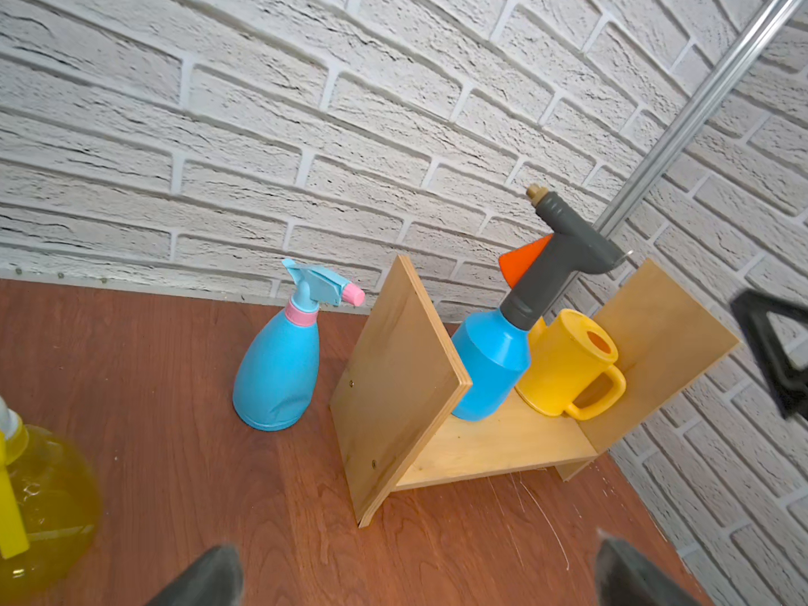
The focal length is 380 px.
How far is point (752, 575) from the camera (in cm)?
58.4
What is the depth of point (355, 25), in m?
0.405
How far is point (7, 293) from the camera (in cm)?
40.2
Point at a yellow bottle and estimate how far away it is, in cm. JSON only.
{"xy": [0, 519], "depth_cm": 18.1}
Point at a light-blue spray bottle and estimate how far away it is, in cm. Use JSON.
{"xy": [277, 375], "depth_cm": 38.5}
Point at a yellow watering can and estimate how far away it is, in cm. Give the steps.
Location: (572, 349)
Edge pixels: (564, 412), (588, 317)
Size in pixels = √((588 − 564)² + (412 − 317)²) = 98 px
Real size ≈ 13.3 cm
Distance = focal length × real size ÷ size in pixels = 380 × 13.3 ÷ 98 = 51.6 cm
